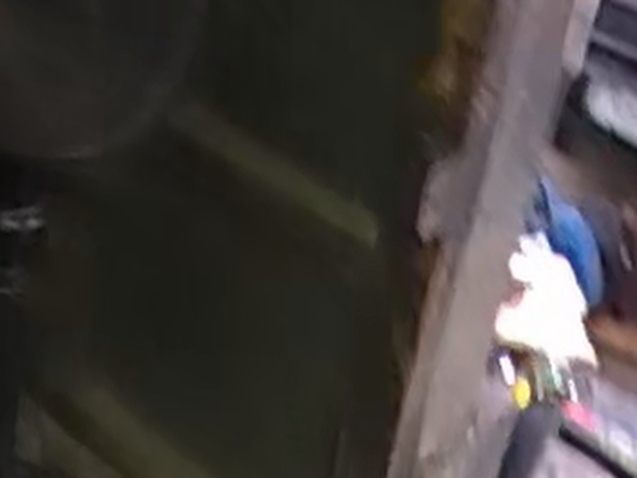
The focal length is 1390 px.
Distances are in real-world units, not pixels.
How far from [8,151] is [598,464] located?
1.726 meters

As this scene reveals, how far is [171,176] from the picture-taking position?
1616 mm

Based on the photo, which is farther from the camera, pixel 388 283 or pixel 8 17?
pixel 388 283

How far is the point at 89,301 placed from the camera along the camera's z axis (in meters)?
1.817

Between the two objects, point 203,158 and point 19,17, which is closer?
point 19,17

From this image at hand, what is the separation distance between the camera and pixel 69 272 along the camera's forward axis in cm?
177.9

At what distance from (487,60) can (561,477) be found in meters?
1.337

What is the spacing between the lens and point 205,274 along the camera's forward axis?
1.690 m

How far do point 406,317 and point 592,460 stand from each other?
130.1 centimetres

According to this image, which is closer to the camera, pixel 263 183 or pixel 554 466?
pixel 263 183

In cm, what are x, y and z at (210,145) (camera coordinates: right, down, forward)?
(-12.1, -10.5, 155.7)

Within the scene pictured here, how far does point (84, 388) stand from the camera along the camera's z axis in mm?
2021

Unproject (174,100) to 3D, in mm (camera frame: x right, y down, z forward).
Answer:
(-160, -154, 1532)

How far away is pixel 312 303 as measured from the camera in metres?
1.596

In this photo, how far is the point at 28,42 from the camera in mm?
1223

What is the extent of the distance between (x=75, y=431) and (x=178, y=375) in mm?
305

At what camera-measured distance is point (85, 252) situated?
68.64 inches

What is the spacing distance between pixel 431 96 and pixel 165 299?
21.68 inches

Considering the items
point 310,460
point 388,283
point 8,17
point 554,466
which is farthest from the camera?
point 554,466

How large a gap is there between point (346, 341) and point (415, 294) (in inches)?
5.65

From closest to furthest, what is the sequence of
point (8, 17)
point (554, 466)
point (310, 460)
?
point (8, 17) → point (310, 460) → point (554, 466)

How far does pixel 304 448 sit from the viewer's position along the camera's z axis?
5.707 feet

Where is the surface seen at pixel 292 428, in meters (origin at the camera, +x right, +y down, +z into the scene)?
(-0.033, 0.235, 1.734)
